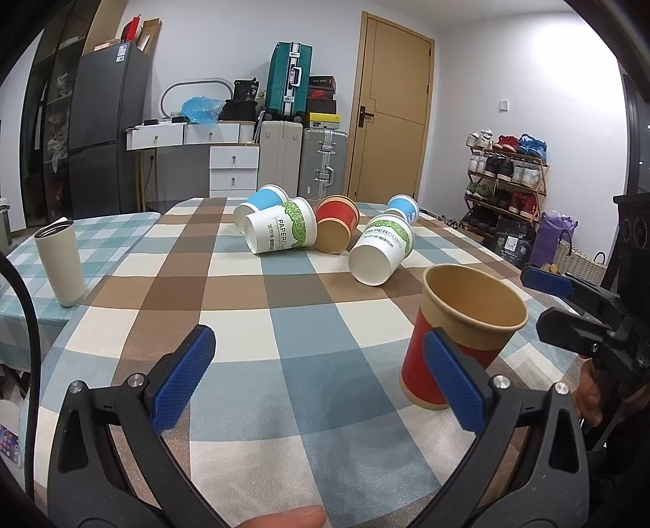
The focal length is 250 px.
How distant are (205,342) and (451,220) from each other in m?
2.833

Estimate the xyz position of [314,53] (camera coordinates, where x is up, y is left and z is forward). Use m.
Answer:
(2.185, 0.065, 1.972)

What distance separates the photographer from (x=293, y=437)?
13.1 cm

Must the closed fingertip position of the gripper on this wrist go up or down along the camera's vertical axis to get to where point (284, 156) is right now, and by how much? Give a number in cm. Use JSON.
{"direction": "up", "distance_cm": 80.9}

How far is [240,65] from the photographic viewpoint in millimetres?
1726

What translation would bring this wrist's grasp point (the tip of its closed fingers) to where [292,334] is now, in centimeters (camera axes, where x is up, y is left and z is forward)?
(-3.4, 2.6, 9.4)

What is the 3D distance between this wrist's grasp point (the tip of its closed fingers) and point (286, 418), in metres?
0.078

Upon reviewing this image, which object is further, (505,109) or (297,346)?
(505,109)

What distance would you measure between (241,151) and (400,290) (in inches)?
67.50

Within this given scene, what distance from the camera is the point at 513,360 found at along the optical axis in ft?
0.633

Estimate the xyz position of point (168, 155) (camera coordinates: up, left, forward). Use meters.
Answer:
(1.004, 1.453, 1.908)

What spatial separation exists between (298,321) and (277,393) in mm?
89

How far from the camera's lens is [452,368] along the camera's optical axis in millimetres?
81

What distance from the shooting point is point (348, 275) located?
33.7 cm

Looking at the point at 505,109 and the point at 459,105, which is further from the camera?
the point at 459,105

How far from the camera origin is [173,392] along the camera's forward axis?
0.226 feet

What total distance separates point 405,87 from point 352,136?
1.058 metres

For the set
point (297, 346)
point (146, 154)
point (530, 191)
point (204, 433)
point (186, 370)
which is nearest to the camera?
point (186, 370)

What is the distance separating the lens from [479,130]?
6.610 ft

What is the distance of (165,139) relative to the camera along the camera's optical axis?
1.435 meters

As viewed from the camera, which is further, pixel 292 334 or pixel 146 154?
pixel 146 154

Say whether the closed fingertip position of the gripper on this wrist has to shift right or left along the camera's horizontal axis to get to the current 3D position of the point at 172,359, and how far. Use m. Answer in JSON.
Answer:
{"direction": "left", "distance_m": 0.058}

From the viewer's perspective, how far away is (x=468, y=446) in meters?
0.119

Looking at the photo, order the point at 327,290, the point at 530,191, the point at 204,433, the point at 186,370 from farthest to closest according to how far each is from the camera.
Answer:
the point at 530,191
the point at 327,290
the point at 204,433
the point at 186,370

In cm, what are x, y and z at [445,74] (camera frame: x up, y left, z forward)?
(249.0, -166.7, 233.5)

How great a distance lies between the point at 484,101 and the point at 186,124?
2.873m

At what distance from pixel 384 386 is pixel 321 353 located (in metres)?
0.062
